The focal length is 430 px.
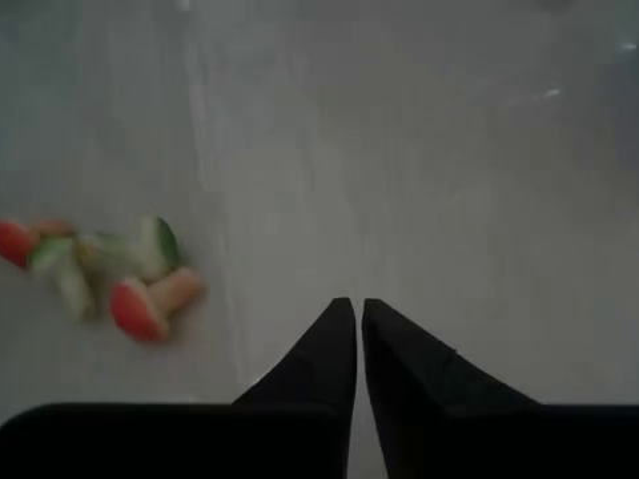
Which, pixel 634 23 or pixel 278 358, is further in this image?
pixel 634 23

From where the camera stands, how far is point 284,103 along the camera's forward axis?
0.225m

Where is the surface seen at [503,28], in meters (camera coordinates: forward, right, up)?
(0.234, 0.100, 0.115)

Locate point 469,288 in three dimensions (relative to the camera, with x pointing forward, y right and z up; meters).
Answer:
(0.175, 0.061, -0.020)

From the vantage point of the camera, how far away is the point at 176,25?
10.04 inches

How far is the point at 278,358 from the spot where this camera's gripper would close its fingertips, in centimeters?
7.5

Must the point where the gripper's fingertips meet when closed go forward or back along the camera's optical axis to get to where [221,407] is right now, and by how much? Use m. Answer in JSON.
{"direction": "back", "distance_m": 0.074}

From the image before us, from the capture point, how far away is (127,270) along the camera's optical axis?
0.175m

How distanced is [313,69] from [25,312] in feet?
0.600

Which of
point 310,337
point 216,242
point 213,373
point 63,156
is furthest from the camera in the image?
point 63,156

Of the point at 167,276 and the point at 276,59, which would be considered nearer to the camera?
the point at 167,276

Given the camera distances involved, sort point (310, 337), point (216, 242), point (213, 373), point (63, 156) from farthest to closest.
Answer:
point (63, 156), point (216, 242), point (213, 373), point (310, 337)

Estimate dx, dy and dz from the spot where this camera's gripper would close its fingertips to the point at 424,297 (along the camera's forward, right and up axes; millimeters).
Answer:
(68, 32, -5)

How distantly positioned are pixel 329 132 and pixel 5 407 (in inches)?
7.30

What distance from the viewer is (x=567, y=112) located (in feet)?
0.683

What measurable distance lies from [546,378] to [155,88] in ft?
0.768

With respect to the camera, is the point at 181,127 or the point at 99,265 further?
the point at 181,127

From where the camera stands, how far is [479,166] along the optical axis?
20.0cm

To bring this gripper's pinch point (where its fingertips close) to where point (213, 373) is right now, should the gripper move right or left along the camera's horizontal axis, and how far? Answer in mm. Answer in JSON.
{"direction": "left", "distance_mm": 53}

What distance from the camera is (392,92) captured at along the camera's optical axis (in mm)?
222

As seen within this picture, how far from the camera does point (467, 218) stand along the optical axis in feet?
0.622

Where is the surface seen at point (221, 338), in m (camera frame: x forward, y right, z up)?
(0.178, -0.041, -0.041)

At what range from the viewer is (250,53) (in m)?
0.241

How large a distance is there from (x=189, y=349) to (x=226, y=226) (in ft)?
0.186

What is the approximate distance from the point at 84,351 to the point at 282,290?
0.088 m

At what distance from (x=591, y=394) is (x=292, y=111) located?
180 mm

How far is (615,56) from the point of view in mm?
220
